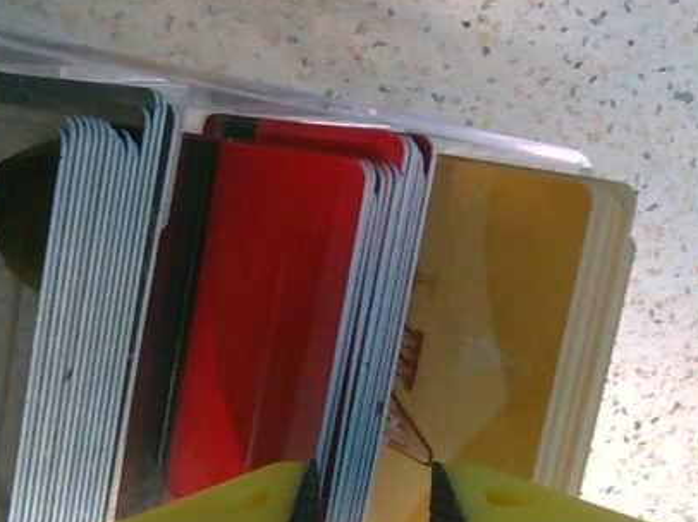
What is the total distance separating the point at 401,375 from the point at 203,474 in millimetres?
35

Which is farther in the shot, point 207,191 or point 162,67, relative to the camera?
point 162,67

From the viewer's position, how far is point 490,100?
17.4 centimetres

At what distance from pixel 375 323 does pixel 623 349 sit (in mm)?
137

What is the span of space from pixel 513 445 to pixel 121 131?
7.5 centimetres

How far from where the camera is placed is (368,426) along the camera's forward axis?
97mm

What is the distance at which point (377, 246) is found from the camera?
9.2 cm

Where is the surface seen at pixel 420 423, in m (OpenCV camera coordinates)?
(0.011, 0.026, 0.109)

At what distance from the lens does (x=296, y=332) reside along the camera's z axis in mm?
96

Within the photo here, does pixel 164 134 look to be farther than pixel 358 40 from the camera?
No

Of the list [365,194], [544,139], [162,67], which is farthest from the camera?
[544,139]

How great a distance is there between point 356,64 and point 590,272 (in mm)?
86

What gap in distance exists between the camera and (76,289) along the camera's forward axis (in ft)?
0.31

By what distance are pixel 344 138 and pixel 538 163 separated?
10.2cm

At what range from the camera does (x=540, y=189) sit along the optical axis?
0.324ft

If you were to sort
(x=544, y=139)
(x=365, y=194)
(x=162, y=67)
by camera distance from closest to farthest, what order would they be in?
(x=365, y=194)
(x=162, y=67)
(x=544, y=139)

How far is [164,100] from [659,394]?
0.18 meters

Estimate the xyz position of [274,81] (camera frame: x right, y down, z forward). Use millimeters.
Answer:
(-17, -41, 154)

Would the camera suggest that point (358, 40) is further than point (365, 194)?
Yes

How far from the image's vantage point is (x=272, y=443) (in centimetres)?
9.9

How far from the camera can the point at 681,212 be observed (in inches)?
8.01

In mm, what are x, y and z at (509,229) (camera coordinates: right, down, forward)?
(24, -5, 101)

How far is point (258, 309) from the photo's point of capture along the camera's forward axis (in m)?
0.10
